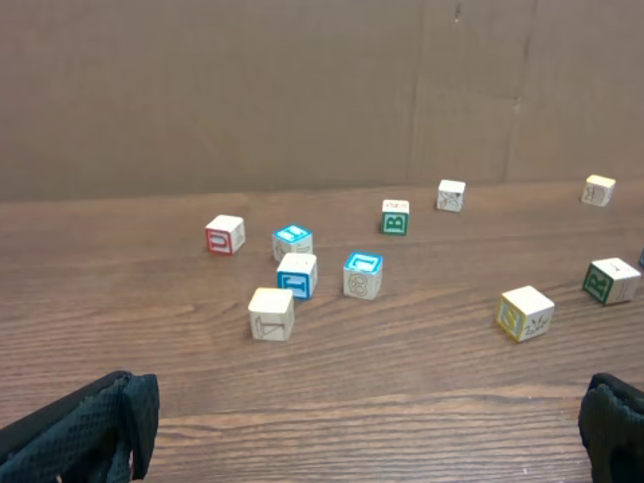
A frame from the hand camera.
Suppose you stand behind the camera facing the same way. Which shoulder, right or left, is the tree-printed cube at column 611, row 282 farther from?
Left.
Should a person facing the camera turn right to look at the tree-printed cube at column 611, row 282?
No.
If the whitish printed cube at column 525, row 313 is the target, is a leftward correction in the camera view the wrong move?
Yes.
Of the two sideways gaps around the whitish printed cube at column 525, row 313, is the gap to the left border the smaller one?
No.
